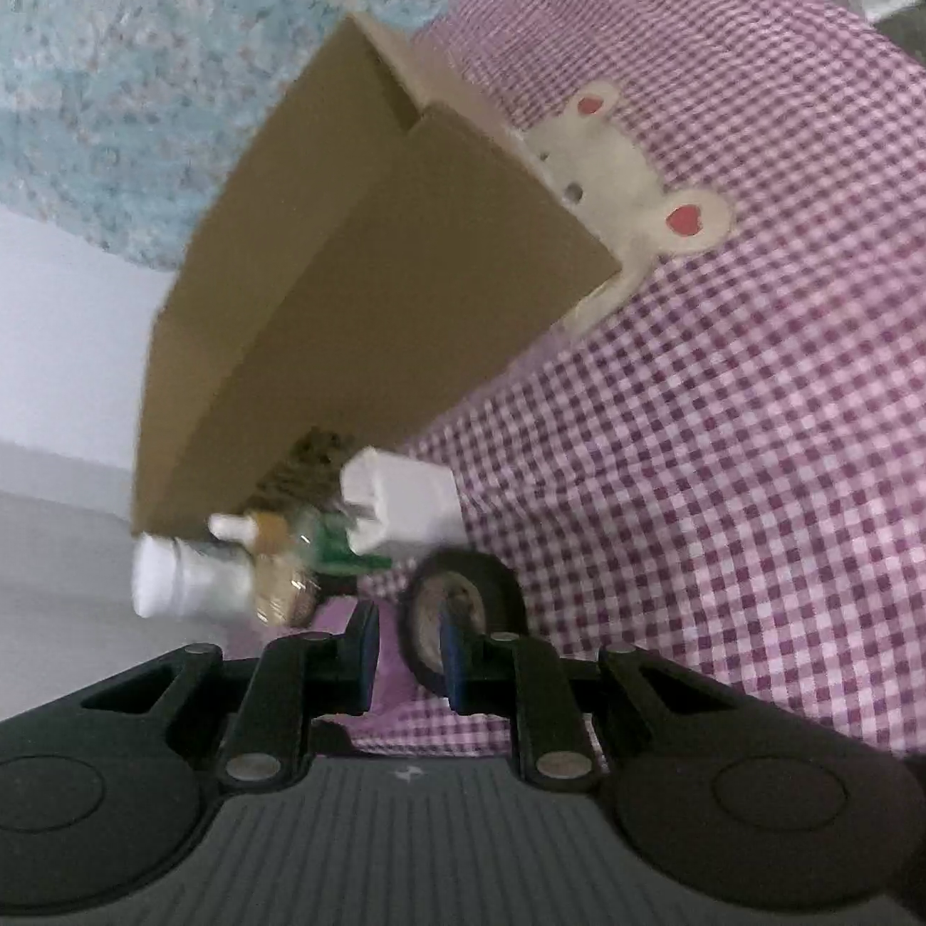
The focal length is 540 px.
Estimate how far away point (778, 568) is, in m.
0.13
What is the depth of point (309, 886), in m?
0.04
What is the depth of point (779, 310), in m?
0.14
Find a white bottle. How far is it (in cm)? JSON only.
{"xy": [180, 578], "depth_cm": 29.1}
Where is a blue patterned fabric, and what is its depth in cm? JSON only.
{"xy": [59, 108], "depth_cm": 64.7}
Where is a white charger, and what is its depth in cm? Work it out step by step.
Location: (399, 505)
Edge pixels: (347, 511), (457, 489)
Span in the image = √((457 - 347)² + (511 - 489)²) = 112 px
True span ≈ 5.1 cm
Distance from the camera = focal length · true span / span in the image = 540 · 5.1 / 112 = 24.6 cm
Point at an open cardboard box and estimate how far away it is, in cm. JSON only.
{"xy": [377, 285], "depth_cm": 18.0}
